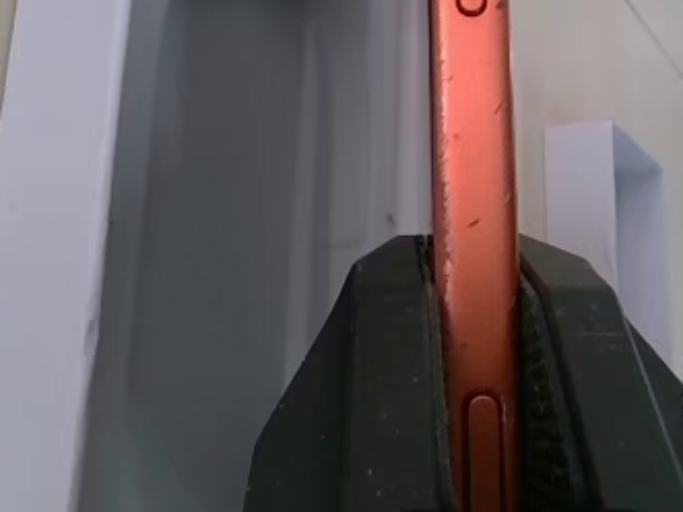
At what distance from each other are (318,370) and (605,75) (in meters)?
0.37

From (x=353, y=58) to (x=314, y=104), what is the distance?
0.064 feet

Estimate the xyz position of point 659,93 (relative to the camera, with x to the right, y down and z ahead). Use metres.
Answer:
(0.220, -0.112, 0.544)

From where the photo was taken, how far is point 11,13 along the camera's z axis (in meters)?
0.12

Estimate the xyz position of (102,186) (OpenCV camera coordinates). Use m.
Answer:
(-0.032, -0.010, 0.111)

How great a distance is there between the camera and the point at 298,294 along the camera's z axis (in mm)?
170

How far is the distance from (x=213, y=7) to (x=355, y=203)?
0.196 feet

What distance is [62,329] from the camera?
10.9cm

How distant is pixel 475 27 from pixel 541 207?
0.23m

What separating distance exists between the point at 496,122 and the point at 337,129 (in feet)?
0.35

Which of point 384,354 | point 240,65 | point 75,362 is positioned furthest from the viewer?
point 240,65

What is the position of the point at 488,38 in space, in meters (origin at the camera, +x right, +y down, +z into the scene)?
(0.015, -0.022, 0.079)

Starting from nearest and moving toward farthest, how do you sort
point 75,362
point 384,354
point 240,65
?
point 384,354
point 75,362
point 240,65

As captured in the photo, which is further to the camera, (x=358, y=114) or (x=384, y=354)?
(x=358, y=114)

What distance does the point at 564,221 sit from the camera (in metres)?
0.31

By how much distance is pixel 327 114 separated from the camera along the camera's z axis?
18.0 cm

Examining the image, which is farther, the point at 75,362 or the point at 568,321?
the point at 75,362

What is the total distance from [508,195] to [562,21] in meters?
0.29

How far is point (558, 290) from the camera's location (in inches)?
2.97

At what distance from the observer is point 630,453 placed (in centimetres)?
6.0

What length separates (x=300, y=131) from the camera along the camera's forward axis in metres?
0.17

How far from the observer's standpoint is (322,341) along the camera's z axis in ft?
0.24

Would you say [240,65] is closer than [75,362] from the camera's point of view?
No
